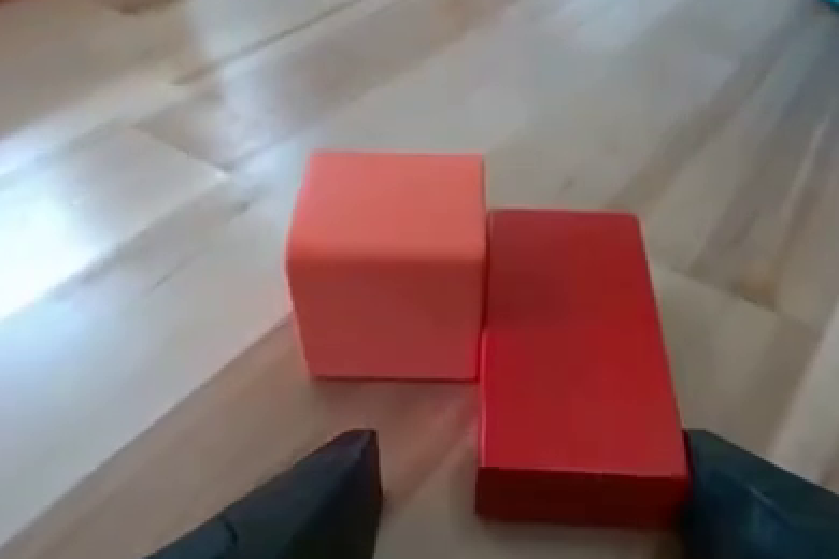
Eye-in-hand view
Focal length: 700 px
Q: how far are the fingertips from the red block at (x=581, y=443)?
1.6 centimeters
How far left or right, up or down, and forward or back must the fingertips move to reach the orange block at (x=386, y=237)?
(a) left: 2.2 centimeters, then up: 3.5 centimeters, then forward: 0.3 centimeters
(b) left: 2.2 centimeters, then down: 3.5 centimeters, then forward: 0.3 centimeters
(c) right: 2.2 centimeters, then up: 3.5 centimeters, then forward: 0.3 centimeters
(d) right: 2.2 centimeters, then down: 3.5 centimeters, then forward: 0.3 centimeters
a
